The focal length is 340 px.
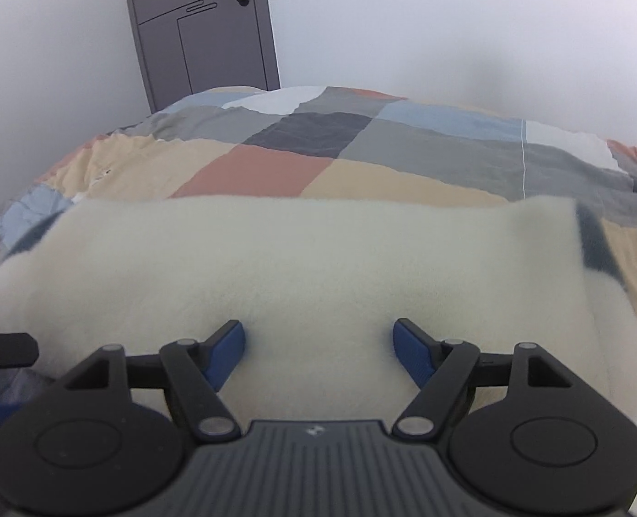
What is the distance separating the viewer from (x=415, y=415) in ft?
0.204

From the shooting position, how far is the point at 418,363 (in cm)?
11.1

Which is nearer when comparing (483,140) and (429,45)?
(483,140)

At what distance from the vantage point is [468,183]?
0.394m

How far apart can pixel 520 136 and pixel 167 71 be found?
1.817 meters

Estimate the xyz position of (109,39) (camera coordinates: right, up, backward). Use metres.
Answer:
(-1.197, 1.251, -1.394)

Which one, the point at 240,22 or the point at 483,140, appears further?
the point at 240,22

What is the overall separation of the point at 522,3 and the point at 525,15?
0.042 m

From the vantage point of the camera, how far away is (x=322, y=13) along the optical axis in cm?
105.8

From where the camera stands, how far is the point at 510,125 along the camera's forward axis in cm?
53.6

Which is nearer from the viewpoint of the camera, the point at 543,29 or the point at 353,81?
the point at 543,29

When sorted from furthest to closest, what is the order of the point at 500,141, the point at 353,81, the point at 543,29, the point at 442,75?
the point at 353,81
the point at 442,75
the point at 543,29
the point at 500,141

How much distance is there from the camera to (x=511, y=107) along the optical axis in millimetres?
947

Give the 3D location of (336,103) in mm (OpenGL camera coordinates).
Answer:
(40, 338, -695)

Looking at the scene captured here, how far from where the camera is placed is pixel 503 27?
794 mm

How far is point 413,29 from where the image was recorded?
95.3 cm

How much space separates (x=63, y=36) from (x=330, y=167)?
1.851 meters

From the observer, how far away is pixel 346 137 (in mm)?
539

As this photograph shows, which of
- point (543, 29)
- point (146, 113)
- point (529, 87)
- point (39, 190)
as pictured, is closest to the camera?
point (39, 190)

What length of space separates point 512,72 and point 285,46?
888 mm

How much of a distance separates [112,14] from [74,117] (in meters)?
0.660

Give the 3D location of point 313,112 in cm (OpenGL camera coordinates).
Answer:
(-1.1, 30.1, -66.3)

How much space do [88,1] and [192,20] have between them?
0.721 metres
